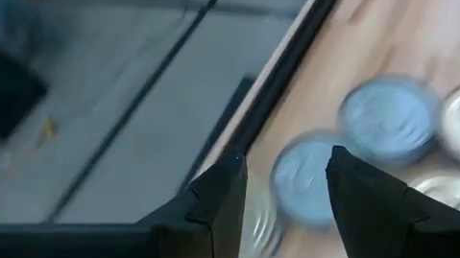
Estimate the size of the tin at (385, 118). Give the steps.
Actual size ≈ 8.4 cm
Edges: (339, 114), (435, 124)
Size in pixels = √((435 − 339)² + (124 − 114)²) = 97 px
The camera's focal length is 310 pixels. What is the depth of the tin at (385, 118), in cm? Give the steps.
Distance = focal length × actual size / size in pixels = 310 × 8.4 / 97 = 26.8 cm
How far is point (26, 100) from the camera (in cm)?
217.4
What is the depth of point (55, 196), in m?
1.654
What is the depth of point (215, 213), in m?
0.062
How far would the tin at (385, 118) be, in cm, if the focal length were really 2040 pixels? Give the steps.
Distance = focal length × actual size / size in pixels = 2040 × 8.4 / 97 = 176.7 cm
